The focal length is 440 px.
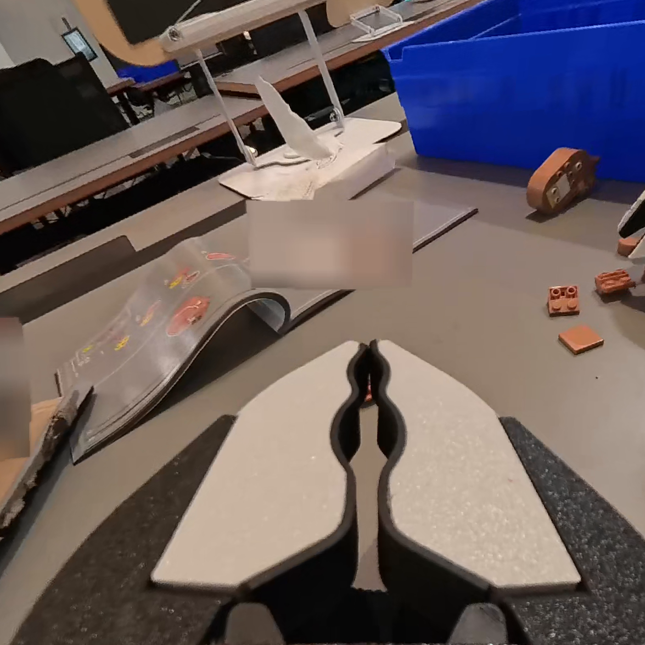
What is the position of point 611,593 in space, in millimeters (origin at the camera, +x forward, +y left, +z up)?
(53, -41, -38)

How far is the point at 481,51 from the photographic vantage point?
37.0cm

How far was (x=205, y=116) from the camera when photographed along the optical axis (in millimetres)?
1913

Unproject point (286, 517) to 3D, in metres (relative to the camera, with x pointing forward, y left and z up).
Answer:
(0.070, 0.006, -0.032)

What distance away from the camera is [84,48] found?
18.888ft

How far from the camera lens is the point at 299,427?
0.091 meters

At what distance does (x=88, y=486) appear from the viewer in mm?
259

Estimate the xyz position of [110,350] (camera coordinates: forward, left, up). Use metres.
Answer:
(0.361, 0.160, -0.026)

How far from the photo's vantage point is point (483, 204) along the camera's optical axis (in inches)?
14.80

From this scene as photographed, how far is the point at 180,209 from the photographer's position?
0.623 m

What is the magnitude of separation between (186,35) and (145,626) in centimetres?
62.7

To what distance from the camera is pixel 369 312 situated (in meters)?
0.306

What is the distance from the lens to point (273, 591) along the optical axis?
0.060 meters
